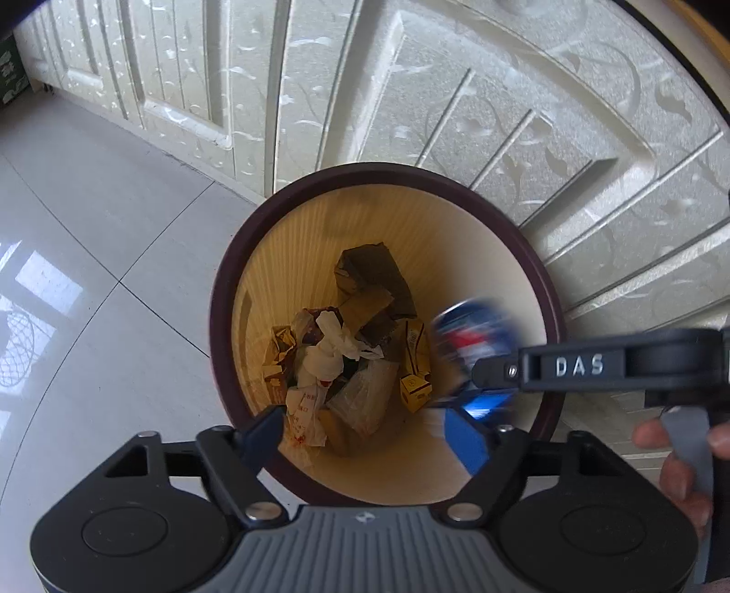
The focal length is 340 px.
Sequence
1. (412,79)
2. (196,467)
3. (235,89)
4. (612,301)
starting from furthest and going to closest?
(235,89) > (612,301) > (412,79) > (196,467)

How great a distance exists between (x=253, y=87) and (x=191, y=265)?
10.72 inches

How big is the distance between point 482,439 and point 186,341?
0.417 m

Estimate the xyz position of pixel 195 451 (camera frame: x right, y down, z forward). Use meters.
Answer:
(-0.048, 0.033, 0.083)

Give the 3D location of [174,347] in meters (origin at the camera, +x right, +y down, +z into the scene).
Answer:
(-0.254, 0.019, 0.404)

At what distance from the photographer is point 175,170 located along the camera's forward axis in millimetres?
475

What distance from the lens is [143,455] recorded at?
0.077 m

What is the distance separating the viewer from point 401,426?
15.04 inches

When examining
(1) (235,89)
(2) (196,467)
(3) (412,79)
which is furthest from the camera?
(1) (235,89)

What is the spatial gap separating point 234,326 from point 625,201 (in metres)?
0.272

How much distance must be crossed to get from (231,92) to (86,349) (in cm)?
39.0

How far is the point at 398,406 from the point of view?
39.8 centimetres

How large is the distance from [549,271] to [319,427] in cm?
28.0

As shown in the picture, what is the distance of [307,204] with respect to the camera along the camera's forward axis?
0.224m

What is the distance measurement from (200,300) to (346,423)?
26.1cm

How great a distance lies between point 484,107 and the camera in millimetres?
181

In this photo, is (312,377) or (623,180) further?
(312,377)

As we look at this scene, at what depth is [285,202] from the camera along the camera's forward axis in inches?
8.04

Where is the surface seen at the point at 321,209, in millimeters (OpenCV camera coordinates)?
(-32, -92, 239)

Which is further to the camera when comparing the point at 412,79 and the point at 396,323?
the point at 396,323

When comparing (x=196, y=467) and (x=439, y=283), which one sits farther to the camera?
(x=439, y=283)

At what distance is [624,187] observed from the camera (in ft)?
0.538

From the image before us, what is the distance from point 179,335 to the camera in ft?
1.355
